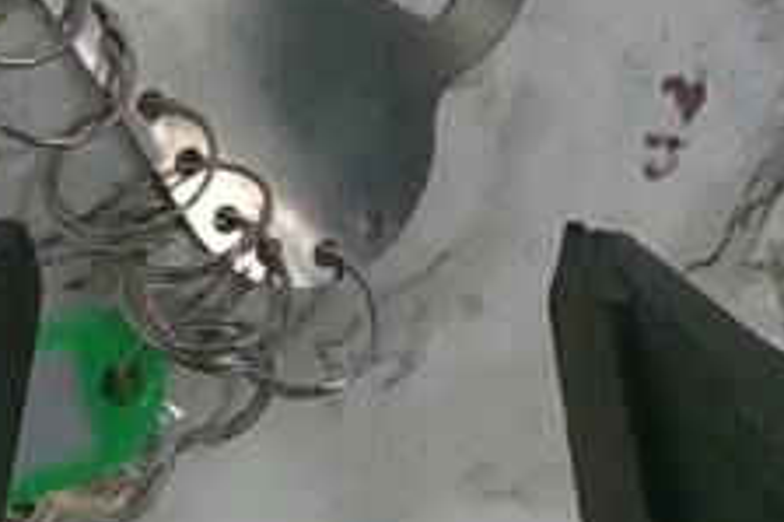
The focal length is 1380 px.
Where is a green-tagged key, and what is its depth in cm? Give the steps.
Location: (99, 383)
Opposite edges: (79, 482), (110, 314)
Size in the image = sqrt((110 - 79)^2 + (482 - 314)^2) = 171 px
Real size ≈ 2.3 cm
Distance from the camera = focal length * real size / size in the image = 1380 * 2.3 / 171 = 18.6 cm
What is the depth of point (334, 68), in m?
0.206
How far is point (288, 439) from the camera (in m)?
0.207
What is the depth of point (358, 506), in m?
0.214
